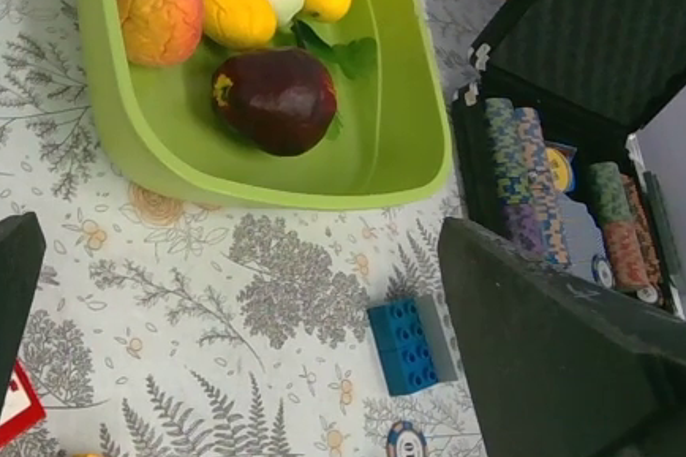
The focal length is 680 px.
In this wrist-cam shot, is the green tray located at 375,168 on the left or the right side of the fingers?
right
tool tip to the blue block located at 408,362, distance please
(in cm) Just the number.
38
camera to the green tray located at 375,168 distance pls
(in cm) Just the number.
53
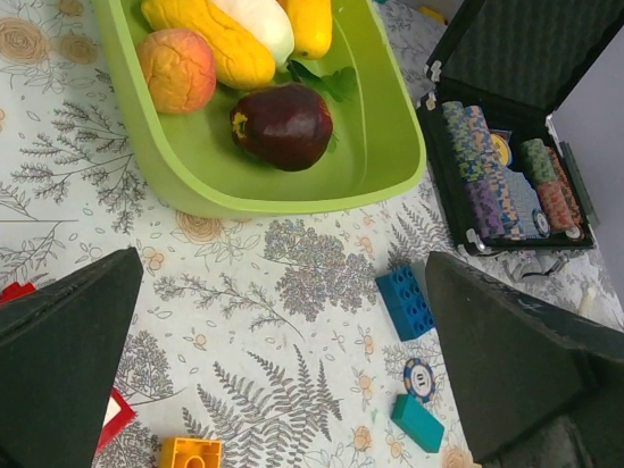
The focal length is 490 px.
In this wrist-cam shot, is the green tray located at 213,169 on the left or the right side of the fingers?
left
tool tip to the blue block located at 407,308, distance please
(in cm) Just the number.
33
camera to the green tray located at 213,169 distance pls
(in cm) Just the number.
40
